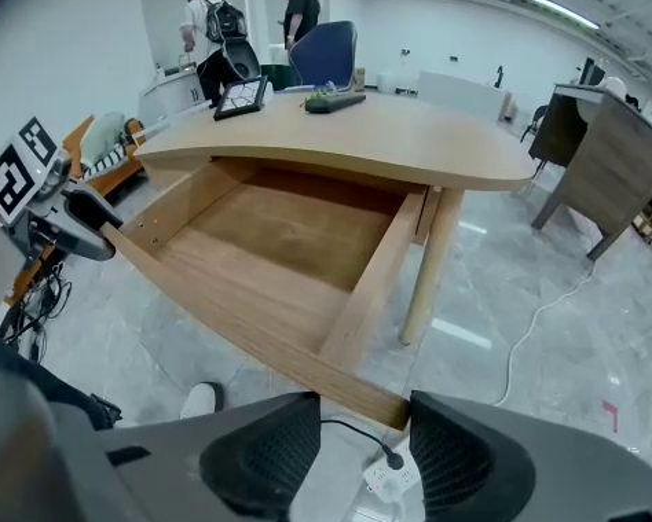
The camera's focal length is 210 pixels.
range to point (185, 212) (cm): 30.7
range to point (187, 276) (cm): 23.4
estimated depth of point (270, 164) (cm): 40.9
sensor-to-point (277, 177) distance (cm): 37.7
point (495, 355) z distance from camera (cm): 41.4
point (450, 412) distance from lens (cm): 5.9
